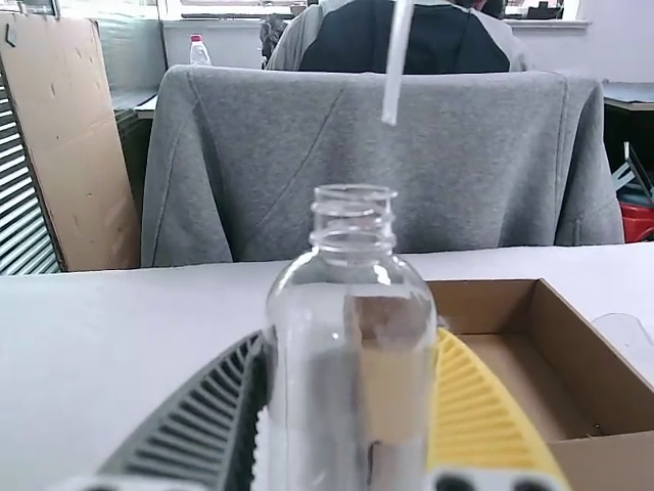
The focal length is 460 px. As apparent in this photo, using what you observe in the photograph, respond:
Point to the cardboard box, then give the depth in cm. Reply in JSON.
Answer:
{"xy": [557, 331], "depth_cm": 33.4}

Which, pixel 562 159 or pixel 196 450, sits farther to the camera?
pixel 562 159

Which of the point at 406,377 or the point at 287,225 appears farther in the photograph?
the point at 287,225

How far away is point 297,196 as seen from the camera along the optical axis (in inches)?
20.23

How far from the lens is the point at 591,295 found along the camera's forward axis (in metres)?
0.42

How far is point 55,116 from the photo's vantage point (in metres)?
1.04

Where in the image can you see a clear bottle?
(353, 308)

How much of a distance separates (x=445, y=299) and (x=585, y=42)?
2163 millimetres

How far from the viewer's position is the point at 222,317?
0.40m

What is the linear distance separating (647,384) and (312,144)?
0.35 metres

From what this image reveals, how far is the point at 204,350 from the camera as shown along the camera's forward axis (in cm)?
35.5

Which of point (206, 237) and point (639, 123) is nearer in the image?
point (206, 237)

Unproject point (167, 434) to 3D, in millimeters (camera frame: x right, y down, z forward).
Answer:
(-30, 34, 85)

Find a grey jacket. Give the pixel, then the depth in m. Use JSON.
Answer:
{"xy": [358, 165], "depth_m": 0.493}

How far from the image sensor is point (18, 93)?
36.10 inches

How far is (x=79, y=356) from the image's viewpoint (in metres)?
0.35

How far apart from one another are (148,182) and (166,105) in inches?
3.47

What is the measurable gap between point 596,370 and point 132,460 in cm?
29.7

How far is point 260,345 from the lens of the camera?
11.6 cm

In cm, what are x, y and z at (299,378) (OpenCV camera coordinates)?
(-0.6, 2.9, 10.3)
